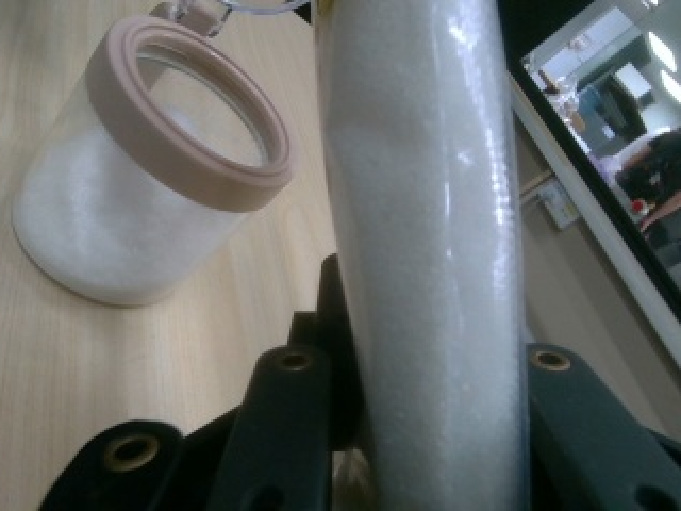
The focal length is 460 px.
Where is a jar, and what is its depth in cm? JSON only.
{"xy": [160, 160], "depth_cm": 14.5}
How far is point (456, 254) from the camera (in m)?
0.06
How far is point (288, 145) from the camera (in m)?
0.19
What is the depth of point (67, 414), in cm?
16.4
